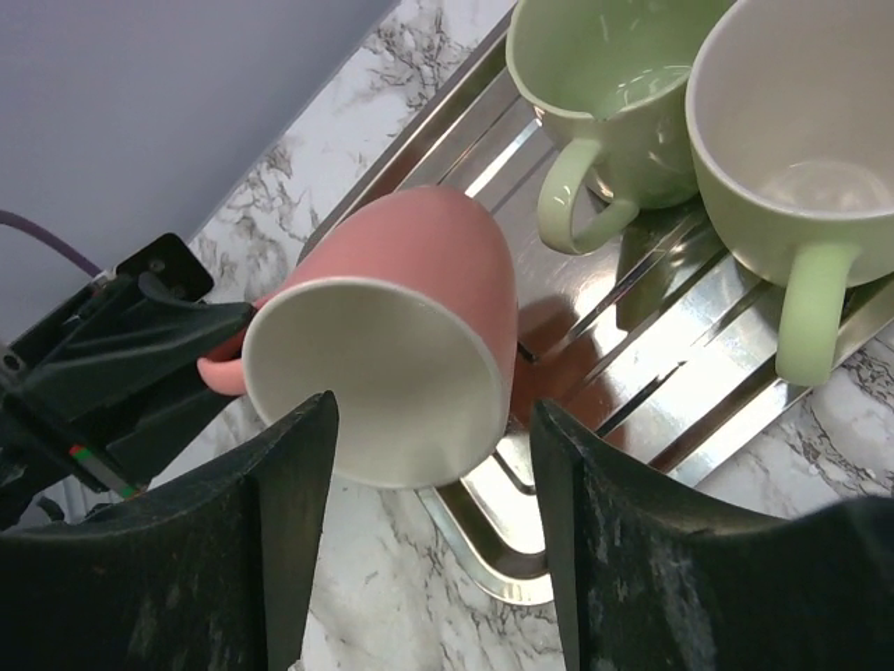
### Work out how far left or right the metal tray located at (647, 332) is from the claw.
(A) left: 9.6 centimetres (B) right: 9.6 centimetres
(B)

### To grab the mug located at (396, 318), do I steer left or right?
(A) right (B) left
(B)

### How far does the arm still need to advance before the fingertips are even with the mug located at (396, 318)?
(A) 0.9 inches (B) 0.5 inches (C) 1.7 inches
(C)

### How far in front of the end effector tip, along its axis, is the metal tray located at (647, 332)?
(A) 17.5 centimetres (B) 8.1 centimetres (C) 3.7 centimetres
(B)

